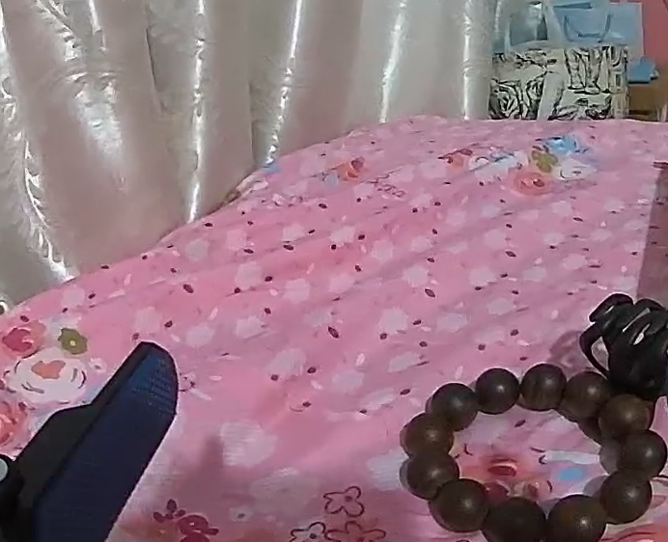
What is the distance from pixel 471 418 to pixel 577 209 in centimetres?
21.6

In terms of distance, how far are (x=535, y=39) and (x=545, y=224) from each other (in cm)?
64.1

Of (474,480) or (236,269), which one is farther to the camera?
(236,269)

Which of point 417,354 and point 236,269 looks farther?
point 236,269

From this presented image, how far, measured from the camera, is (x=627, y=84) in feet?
2.76

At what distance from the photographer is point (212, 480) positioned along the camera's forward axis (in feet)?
0.75

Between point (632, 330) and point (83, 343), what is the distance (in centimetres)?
26.2

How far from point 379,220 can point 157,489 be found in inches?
9.55

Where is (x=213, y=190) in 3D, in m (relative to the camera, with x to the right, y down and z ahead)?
(-0.106, -0.068, 0.513)

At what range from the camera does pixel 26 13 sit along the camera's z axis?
31.2 cm

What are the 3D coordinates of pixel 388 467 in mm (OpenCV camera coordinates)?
(19, 77, 223)

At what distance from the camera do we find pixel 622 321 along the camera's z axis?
211mm

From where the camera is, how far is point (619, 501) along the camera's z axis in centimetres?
17.2

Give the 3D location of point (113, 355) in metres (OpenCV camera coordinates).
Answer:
(-0.117, 0.047, 0.300)

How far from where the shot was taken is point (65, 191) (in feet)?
1.27

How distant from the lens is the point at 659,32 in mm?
979

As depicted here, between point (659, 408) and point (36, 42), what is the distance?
15.53 inches

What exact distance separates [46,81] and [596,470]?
371 millimetres

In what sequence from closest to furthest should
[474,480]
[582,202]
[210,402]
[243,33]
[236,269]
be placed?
[474,480] → [210,402] → [236,269] → [582,202] → [243,33]

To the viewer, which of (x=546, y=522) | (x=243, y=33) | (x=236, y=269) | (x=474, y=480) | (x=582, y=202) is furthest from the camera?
(x=243, y=33)

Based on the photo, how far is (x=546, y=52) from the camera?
76.1 centimetres

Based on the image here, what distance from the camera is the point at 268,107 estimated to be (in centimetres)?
57.8

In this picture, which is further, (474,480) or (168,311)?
(168,311)
